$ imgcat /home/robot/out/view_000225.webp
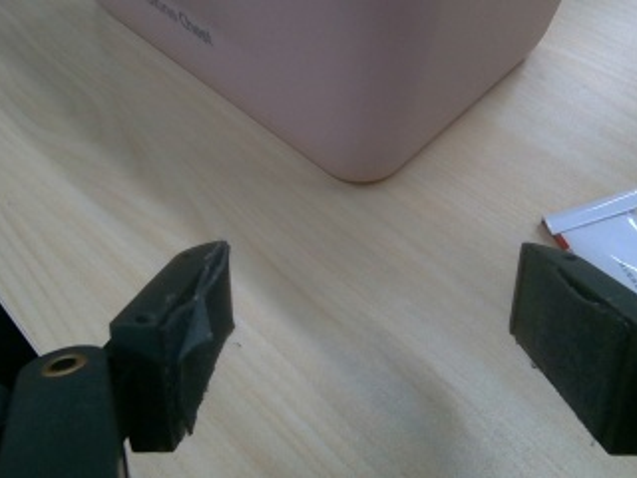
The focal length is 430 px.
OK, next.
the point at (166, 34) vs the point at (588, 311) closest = the point at (588, 311)
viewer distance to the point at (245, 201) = 16.9cm
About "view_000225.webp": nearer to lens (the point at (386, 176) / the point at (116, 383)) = the point at (116, 383)
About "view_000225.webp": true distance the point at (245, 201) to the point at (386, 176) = 5.7cm
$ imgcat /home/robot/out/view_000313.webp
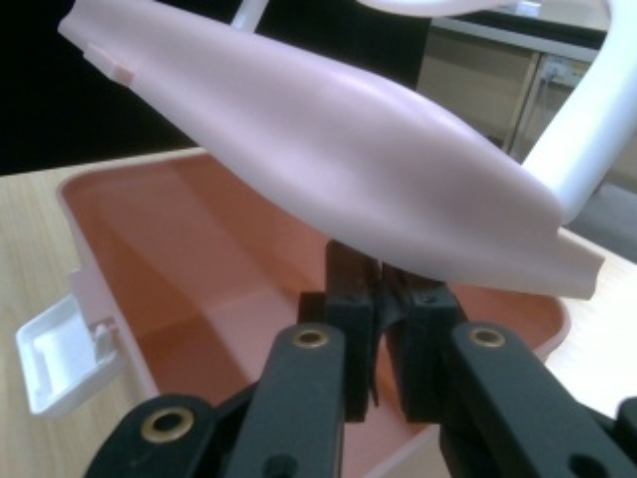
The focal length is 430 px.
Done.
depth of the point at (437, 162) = 7.8cm
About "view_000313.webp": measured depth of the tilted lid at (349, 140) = 7.9cm
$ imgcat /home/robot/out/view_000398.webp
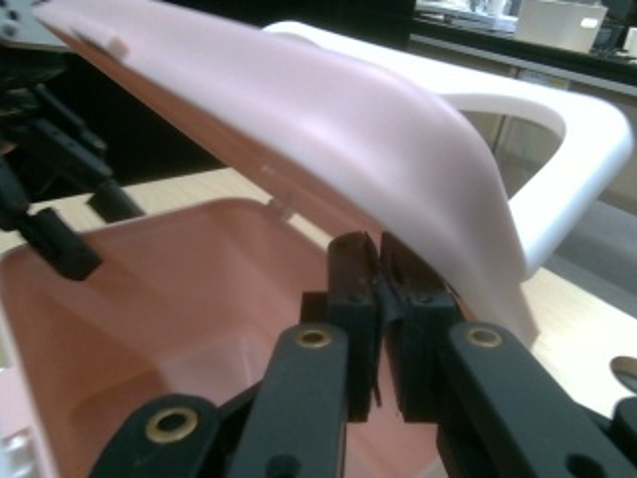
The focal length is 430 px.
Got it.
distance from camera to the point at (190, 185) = 57.8cm
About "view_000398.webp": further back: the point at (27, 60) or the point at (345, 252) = the point at (27, 60)
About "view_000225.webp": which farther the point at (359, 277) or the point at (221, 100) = the point at (221, 100)
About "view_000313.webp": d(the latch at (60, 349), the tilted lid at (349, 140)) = 14.4cm
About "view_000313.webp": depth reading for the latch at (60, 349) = 16.2cm
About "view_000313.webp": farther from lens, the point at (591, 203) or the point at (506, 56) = the point at (591, 203)
